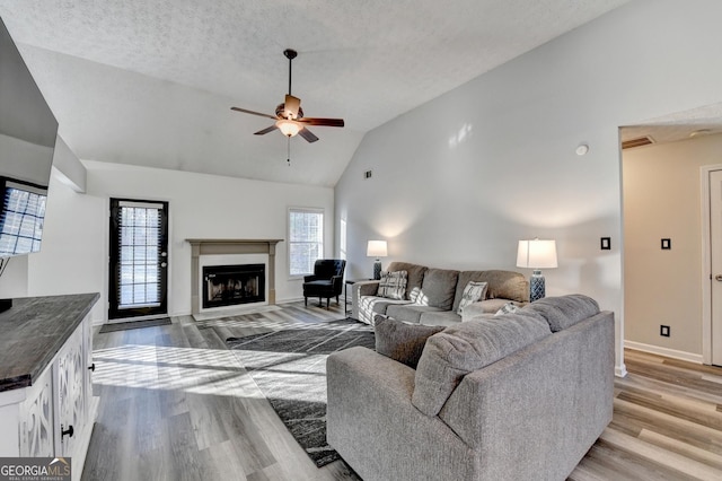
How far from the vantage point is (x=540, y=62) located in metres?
3.60

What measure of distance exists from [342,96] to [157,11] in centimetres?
246

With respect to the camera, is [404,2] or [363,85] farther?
[363,85]

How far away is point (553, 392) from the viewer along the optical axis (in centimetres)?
153

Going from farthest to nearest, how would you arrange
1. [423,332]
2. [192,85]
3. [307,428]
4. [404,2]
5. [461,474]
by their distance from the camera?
[192,85] → [404,2] → [307,428] → [423,332] → [461,474]

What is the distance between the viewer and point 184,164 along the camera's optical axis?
5633mm

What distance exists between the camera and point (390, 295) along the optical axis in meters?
4.74

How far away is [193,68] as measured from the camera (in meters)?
3.93

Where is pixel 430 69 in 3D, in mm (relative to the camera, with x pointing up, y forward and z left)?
(2184, 4020, -887)

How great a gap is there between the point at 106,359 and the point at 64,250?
2.33 metres

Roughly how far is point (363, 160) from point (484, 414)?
229 inches

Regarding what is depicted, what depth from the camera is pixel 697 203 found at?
3.35 meters

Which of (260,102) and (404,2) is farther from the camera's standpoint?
(260,102)

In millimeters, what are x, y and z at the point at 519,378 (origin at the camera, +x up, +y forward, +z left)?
(-578, 1315, -663)

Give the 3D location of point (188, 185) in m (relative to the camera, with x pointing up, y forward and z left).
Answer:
(1.01, 5.79, 3.17)

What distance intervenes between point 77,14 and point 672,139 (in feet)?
20.1

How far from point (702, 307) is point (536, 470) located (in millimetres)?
3397

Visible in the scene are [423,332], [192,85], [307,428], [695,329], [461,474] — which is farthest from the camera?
[192,85]

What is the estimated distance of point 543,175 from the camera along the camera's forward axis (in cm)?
362

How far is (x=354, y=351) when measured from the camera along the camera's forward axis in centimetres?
190

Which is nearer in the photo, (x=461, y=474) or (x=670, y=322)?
(x=461, y=474)

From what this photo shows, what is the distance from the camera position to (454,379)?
4.10 ft

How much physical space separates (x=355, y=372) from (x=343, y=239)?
5.51 m
